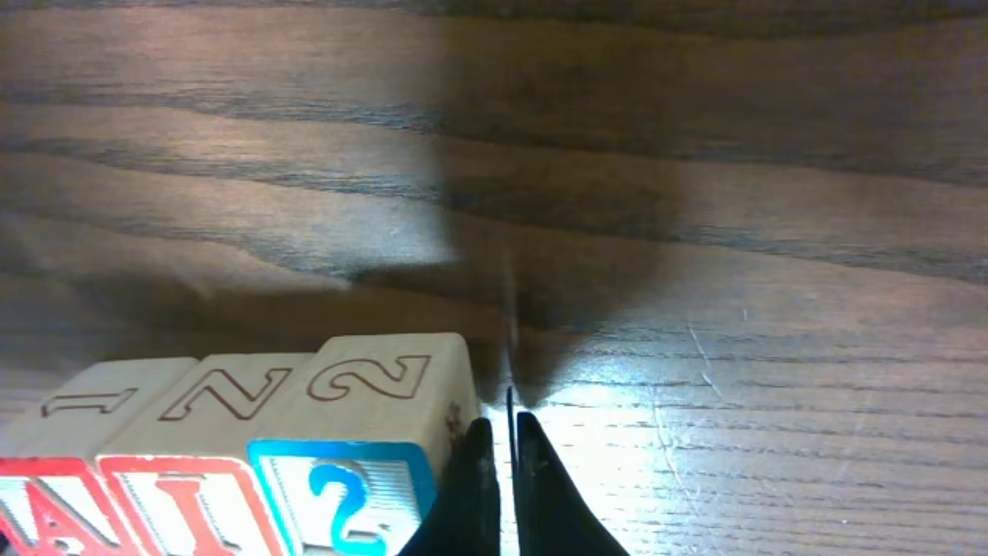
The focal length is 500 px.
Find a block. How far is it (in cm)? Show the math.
Location: (362, 430)
Edge pixels: (250, 444), (451, 444)
Size in the image = 451 - 250 = 201 px
Physical size ≈ 3.1 cm
Distance from the camera = focal length × physical size / size in the image = 500 × 3.1 / 201 = 7.7 cm
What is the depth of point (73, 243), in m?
0.102
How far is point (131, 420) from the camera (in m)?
0.091
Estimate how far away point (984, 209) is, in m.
0.075
